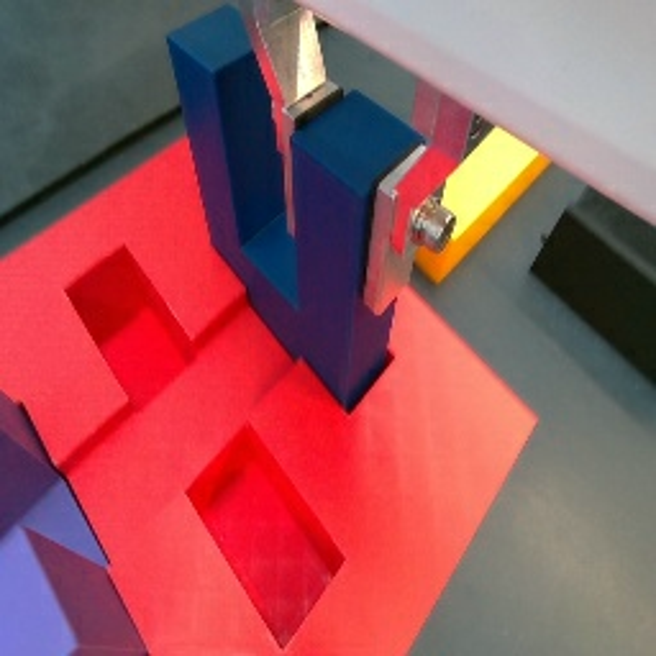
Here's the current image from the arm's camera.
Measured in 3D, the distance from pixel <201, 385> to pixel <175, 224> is 73 millimeters.
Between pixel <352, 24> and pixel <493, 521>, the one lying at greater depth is pixel <493, 521>.
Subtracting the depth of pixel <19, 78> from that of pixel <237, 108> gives -120 millimeters.
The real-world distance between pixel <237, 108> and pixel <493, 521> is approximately 204 millimeters.
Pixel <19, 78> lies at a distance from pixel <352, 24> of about 300 millimeters.
